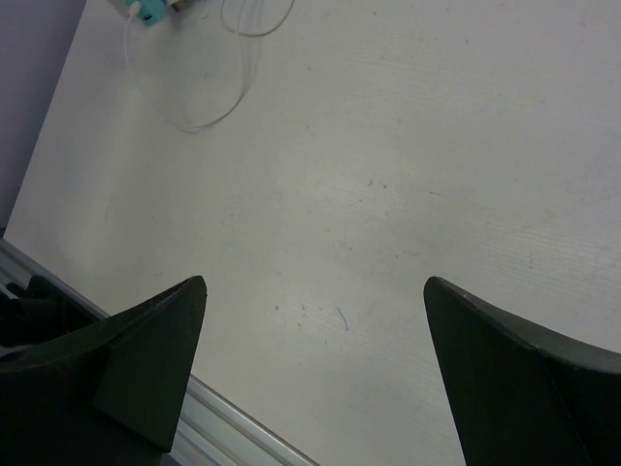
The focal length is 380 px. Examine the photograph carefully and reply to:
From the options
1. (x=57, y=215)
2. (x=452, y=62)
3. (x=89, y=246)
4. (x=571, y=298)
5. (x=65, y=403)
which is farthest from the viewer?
(x=57, y=215)

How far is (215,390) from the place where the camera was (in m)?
0.418

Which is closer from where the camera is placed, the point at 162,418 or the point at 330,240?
the point at 162,418

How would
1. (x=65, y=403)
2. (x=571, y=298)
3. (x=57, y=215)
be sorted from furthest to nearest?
(x=57, y=215)
(x=571, y=298)
(x=65, y=403)

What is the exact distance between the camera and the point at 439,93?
35.5cm

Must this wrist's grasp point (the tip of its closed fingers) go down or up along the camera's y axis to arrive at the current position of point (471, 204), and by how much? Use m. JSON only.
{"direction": "up", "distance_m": 0.048}

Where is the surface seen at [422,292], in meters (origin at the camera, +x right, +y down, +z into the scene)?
(0.091, 0.047, 0.335)

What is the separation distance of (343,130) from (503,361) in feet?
1.109

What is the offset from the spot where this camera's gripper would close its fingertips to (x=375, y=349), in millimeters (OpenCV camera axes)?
(53, 83, 196)

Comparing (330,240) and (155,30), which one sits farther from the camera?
(155,30)

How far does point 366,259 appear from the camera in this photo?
36.3 cm

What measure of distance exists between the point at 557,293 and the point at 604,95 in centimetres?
15.9

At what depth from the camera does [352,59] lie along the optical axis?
40.2cm

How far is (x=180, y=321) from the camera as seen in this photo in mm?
123

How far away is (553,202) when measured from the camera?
0.983ft

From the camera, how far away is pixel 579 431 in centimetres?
6.3

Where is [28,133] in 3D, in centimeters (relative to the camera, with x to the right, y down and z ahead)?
(-53.0, -19.3, 69.0)

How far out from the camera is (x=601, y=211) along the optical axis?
284 mm

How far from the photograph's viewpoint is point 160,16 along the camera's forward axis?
1.622 feet

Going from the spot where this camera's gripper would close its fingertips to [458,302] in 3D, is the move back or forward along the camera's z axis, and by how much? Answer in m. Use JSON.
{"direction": "back", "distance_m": 0.035}

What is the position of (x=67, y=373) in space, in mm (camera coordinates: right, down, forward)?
(-45, 24, 68)

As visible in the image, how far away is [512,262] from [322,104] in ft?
0.811

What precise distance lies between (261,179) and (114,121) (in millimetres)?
306

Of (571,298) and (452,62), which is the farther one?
(452,62)

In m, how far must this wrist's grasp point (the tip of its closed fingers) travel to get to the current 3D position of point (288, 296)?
0.250

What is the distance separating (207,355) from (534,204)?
0.362 meters

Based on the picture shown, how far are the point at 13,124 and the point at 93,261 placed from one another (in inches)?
13.40
